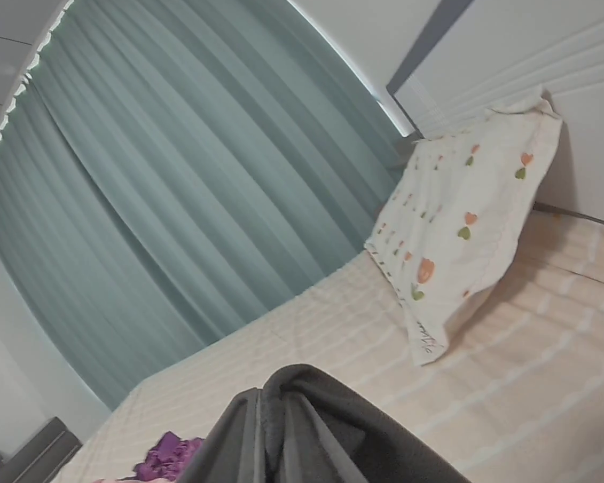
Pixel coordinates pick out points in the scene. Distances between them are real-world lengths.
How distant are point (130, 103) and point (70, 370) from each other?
8.271ft

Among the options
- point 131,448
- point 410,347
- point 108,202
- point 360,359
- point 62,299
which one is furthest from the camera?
point 62,299

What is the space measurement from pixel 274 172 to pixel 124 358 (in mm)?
1903

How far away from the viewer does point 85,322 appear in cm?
182.5

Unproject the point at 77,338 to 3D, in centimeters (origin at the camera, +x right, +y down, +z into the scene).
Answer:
(-198.8, 87.7, 189.6)

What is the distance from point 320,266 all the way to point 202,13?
1.541 m

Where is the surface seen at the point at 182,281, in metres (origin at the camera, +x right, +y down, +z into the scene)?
(-0.739, 0.250, 1.605)

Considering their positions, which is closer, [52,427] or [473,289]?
[473,289]

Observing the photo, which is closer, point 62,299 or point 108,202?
point 108,202

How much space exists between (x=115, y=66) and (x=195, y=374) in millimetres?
1810

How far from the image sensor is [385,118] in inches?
50.33

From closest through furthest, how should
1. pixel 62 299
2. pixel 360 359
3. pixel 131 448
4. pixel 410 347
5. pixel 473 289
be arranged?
pixel 473 289 < pixel 410 347 < pixel 360 359 < pixel 131 448 < pixel 62 299

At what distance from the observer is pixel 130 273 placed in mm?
1629

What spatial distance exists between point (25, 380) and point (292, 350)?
2708mm

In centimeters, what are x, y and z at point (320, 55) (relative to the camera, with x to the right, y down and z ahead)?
(11.5, -91.0, 122.4)

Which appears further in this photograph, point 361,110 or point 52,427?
point 52,427

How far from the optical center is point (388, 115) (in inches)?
48.76

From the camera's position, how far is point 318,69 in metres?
1.246

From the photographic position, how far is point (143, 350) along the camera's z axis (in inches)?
70.83

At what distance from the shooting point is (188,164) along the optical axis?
141.3 centimetres

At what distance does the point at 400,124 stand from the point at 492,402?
3.780 ft

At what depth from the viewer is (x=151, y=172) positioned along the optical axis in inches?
56.80

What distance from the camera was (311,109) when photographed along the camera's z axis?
4.265 feet
